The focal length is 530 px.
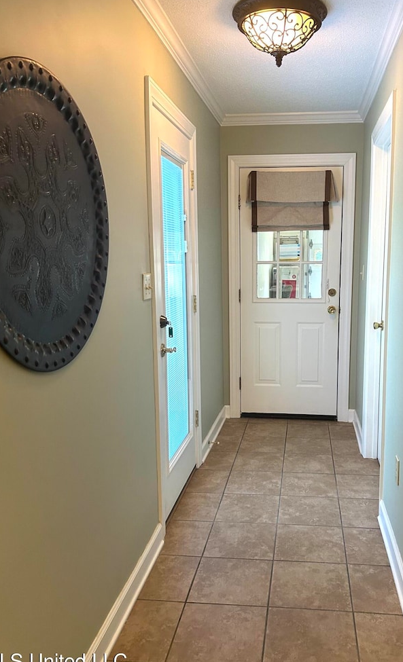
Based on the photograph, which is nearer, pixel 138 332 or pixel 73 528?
pixel 73 528

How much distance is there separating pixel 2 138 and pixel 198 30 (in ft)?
5.55

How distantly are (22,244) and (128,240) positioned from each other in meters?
0.82

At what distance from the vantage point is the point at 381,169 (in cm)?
329

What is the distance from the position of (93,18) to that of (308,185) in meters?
2.61

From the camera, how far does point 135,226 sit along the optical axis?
81.9 inches

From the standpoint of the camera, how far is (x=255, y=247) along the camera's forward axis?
13.6 ft

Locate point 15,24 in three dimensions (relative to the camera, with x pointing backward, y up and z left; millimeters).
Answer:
(-1186, 690, 418)

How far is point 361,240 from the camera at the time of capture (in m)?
3.95

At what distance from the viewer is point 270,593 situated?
208cm

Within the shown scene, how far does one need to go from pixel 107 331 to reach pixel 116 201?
46 centimetres

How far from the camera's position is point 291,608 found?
6.54 ft

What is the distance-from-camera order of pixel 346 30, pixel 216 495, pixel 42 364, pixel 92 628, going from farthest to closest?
pixel 216 495 → pixel 346 30 → pixel 92 628 → pixel 42 364

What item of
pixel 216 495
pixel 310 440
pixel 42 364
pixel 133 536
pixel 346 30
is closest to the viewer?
pixel 42 364

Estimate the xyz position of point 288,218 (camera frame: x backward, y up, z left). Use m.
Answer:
(-4.04, 0.86, -0.67)

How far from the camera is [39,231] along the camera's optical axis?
4.19 feet

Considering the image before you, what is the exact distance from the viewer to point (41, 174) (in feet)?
4.21

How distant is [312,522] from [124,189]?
1.84 metres

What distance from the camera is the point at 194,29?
242 cm

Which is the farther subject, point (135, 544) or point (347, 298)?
point (347, 298)

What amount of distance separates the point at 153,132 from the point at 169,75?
1.50 feet

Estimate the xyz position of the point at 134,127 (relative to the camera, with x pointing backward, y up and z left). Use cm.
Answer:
(-206, 79, 26)
